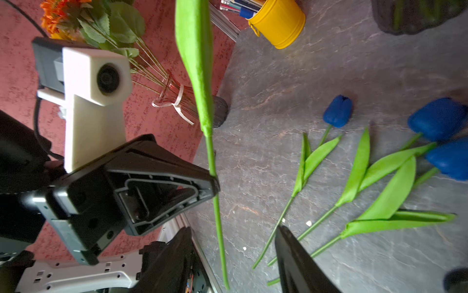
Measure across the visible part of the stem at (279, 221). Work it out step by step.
True span: about 16.2 cm
Edges: (253, 269), (294, 194)
Apparent span = sqrt((294 - 253)^2 + (269 - 194)^2) = 85 px
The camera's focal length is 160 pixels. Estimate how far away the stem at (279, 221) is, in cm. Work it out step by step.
Distance from the camera = focal length * true span / apparent span = 160 * 16.2 / 85 = 30.5 cm
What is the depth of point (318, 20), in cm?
36.7
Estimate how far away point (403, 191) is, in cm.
17.9
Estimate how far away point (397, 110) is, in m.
0.219
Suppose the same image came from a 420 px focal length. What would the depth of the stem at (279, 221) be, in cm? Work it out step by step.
Distance from the camera = focal length * true span / apparent span = 420 * 16.2 / 85 = 80.0 cm
